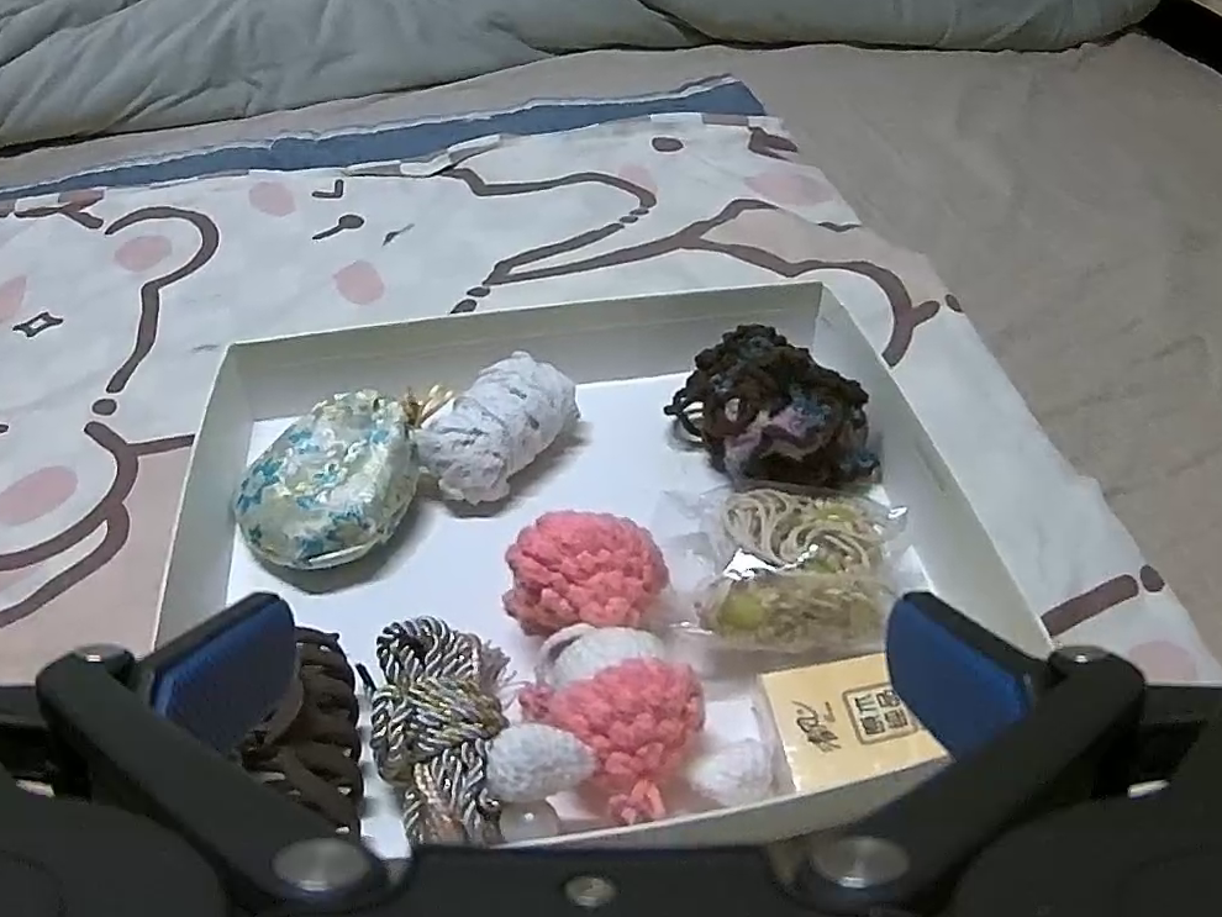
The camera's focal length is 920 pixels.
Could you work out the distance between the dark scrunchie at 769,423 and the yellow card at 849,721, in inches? ~5.6 in
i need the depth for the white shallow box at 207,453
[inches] ~15.5 in
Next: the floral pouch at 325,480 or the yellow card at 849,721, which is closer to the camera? The yellow card
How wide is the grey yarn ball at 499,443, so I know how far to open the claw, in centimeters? ~4.5 cm
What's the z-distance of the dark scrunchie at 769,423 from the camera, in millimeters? ~397 mm
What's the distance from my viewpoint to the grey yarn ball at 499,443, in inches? ~16.0 in
